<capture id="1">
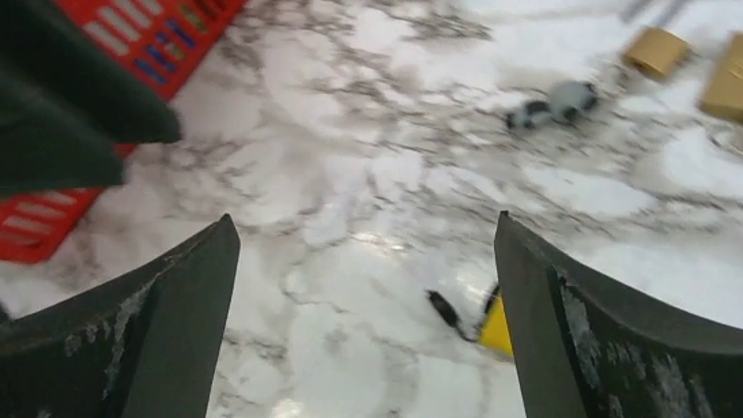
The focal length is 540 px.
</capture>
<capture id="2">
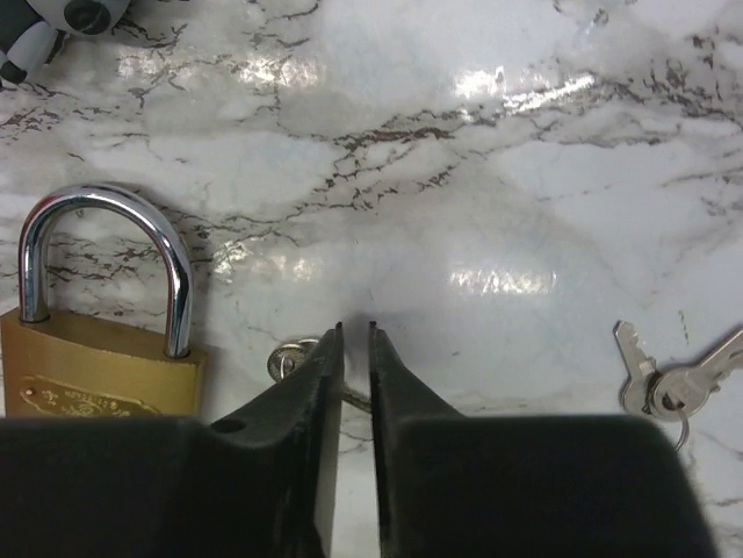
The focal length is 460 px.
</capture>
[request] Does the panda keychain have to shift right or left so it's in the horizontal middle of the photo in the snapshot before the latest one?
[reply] left
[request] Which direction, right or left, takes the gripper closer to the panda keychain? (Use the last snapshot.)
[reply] left
